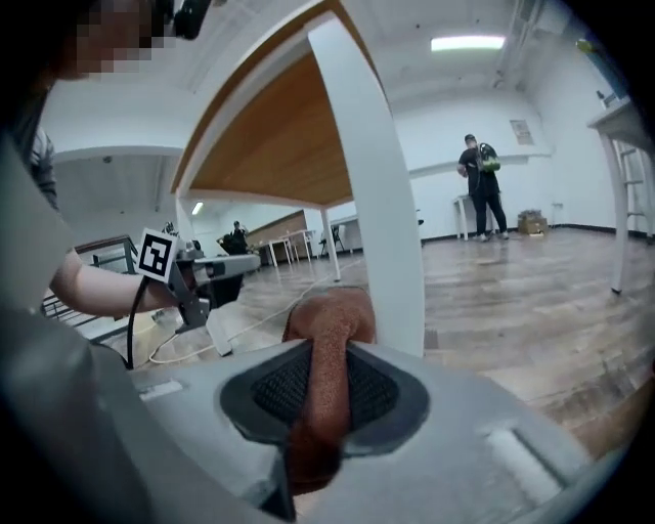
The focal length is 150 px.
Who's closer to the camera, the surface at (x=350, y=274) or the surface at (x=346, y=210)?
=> the surface at (x=350, y=274)
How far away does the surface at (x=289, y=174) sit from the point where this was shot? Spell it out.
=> two feet
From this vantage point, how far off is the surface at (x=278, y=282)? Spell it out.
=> six feet
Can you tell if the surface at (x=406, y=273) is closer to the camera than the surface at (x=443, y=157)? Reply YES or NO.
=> YES
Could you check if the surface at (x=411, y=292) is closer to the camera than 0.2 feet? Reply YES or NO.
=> NO
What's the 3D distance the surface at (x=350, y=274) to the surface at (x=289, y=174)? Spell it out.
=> four feet
